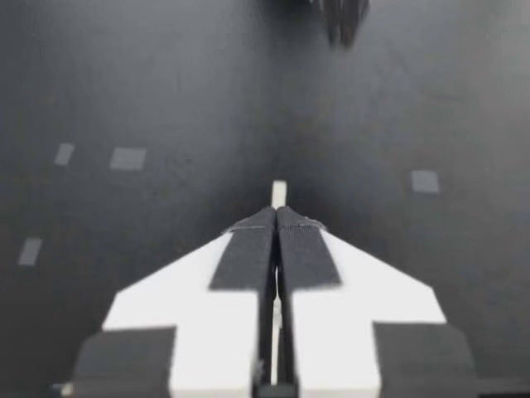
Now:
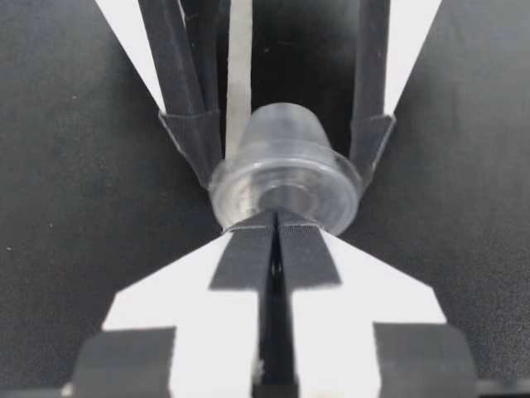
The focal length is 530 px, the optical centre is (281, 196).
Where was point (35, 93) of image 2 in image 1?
[159, 249]
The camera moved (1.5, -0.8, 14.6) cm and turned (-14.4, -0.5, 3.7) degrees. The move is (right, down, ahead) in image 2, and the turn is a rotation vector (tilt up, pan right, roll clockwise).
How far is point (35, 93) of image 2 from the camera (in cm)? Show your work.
In image 1: (159, 249)
Lens distortion: small
Corrected for the turn = (159, 249) rotated by (14.4, 0.5, -3.7) degrees = (163, 123)
Shift in x = 163 - 35 = 128 px
Pixels from centre = 163 - 281 = -118 px
Depth = (focal length * move right - pixels from centre * move ahead) / shift = (530 * 1.5 - (-118) * 14.6) / 128 = (795 - (-1722.8)) / 128 = 2517.8 / 128 = 19.7 cm
